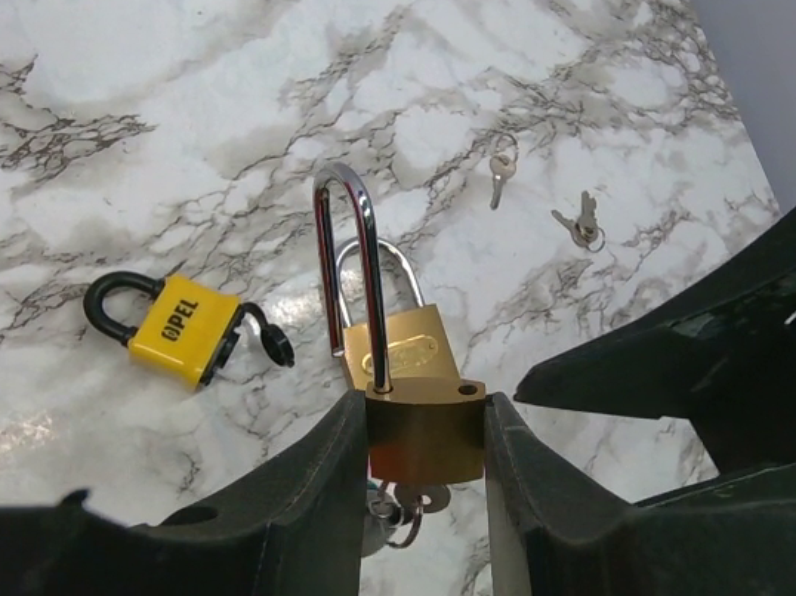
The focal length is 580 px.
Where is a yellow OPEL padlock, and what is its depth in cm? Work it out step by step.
Pixel: (187, 334)
Edges: (173, 371), (205, 287)
Size in the image = sqrt((205 - 173)^2 + (371 - 287)^2) = 90 px
Actual size: about 4.3 cm
Distance = focal length * actual size / size in the image = 580 * 4.3 / 90 = 27.7 cm
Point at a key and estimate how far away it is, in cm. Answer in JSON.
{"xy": [502, 164], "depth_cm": 42.1}
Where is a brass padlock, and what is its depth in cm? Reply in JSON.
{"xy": [423, 420], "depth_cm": 13.6}
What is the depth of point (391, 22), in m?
0.39
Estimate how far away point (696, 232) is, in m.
0.53
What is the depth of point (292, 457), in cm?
9.7
